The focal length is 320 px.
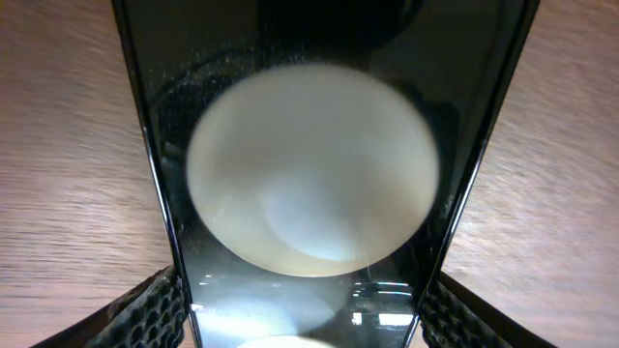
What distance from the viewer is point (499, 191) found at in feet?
0.372

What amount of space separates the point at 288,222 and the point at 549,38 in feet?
0.291

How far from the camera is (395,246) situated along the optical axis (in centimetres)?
8.4

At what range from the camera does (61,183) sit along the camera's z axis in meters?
0.114

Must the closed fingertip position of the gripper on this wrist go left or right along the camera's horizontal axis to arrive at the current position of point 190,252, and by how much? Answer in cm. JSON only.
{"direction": "left", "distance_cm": 3.2}

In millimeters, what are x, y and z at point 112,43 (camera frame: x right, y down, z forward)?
(-57, -38, 90)

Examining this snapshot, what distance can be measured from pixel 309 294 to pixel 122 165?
78mm

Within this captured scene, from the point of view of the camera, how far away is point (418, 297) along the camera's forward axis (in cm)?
9.4

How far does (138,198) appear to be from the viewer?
0.117 m

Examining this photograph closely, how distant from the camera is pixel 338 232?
80 mm

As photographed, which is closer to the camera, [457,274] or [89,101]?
[89,101]

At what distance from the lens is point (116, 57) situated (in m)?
0.091

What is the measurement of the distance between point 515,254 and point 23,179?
193 mm

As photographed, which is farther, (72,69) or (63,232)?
(63,232)

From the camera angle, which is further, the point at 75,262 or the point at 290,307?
the point at 75,262

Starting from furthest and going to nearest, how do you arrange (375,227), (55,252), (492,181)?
(55,252)
(492,181)
(375,227)

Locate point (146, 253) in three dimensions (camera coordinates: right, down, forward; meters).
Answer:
(-0.069, 0.033, 0.131)

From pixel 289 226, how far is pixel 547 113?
8.9 centimetres

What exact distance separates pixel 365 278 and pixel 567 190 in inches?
3.33

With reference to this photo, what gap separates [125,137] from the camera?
4.11 inches

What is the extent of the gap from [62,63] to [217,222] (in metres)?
0.069

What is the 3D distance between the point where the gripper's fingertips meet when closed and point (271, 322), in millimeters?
17

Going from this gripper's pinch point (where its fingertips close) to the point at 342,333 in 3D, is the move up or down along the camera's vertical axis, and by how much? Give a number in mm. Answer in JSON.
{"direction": "down", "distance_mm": 17}

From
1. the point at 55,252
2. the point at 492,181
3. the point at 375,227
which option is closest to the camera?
the point at 375,227

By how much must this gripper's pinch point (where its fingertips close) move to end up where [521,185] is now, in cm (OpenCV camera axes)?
(7.7, -3.0, 1.7)

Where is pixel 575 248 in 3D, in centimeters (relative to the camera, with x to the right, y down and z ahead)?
(10.9, 3.0, 12.7)

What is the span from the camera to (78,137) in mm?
105
